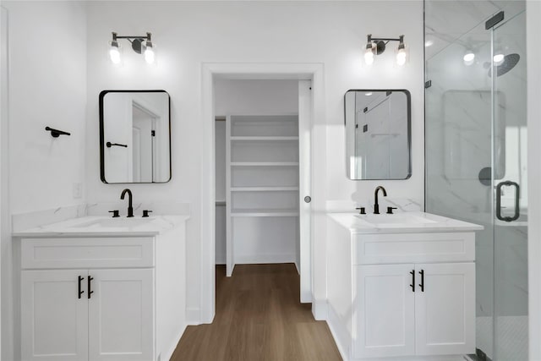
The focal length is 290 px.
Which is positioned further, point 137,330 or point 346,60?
point 346,60

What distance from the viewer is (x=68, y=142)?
2084 mm

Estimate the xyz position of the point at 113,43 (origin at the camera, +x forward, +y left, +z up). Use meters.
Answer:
(2.16, 1.19, 1.04)

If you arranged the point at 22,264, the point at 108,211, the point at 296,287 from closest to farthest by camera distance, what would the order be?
the point at 22,264, the point at 108,211, the point at 296,287

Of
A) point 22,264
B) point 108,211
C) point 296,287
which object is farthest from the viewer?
point 296,287

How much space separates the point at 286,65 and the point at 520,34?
1.46 m

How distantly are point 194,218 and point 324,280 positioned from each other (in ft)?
3.84

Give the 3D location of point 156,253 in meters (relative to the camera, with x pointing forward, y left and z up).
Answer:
(1.65, 0.66, -0.42)

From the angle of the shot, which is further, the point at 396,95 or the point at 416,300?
the point at 396,95

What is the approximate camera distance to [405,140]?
2.35m

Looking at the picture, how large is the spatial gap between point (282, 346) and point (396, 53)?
2392 mm

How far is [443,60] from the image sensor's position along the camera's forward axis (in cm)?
216

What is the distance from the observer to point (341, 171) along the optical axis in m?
2.36

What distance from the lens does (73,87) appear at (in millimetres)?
2143

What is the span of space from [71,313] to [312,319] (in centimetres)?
169

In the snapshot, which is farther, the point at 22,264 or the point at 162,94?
the point at 162,94

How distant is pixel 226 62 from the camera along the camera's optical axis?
7.61 ft

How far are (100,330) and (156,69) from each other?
6.15 feet

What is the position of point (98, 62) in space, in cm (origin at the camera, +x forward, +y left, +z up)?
(230, 139, 95)

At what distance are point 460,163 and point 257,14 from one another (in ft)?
6.33

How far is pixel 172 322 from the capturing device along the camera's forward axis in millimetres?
1965

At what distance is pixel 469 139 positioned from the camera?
1.93 meters

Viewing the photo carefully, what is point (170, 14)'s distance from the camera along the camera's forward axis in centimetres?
232
